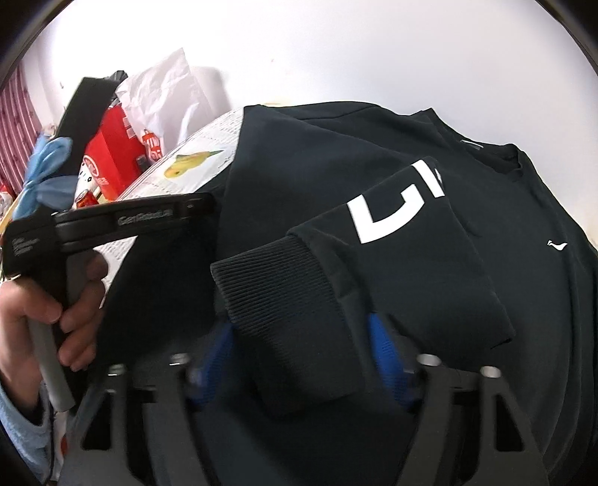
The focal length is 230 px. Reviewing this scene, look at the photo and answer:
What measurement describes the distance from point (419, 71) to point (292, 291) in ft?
1.170

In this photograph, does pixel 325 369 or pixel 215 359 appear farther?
pixel 325 369

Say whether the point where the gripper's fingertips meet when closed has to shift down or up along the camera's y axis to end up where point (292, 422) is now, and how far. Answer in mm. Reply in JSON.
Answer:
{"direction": "down", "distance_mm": 55}

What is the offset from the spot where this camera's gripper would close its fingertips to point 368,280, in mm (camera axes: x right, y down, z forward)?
(40, -19, 12)

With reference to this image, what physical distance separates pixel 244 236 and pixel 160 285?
0.077 metres

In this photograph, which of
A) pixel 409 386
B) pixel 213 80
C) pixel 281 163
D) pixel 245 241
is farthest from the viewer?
pixel 213 80

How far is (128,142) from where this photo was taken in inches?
16.36

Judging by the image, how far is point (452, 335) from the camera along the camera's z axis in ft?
0.381

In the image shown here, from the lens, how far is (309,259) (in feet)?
0.430

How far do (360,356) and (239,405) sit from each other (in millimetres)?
71

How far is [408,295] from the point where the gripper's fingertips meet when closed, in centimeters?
6.5

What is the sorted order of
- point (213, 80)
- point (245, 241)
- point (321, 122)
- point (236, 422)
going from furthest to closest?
point (213, 80) > point (321, 122) > point (245, 241) > point (236, 422)

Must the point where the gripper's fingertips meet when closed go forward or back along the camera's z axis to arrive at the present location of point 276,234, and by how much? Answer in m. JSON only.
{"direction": "forward", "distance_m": 0.034}

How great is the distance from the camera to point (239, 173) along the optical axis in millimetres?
183

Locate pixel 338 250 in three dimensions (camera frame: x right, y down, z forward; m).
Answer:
(0.021, -0.001, 0.144)

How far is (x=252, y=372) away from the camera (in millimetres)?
105

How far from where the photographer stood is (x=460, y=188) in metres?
0.202

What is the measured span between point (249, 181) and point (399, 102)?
0.935 feet

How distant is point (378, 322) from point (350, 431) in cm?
6.6

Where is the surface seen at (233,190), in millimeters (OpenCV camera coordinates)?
(-58, -50, 176)

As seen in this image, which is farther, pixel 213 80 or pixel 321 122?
pixel 213 80

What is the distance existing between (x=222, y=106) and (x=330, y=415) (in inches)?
22.08

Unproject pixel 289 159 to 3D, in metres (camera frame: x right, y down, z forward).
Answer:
(-0.014, -0.086, 0.201)

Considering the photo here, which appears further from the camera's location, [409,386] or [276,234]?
[276,234]

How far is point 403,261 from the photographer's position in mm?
144

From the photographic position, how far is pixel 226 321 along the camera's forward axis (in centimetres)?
10.5

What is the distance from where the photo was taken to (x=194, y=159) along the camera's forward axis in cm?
26.2
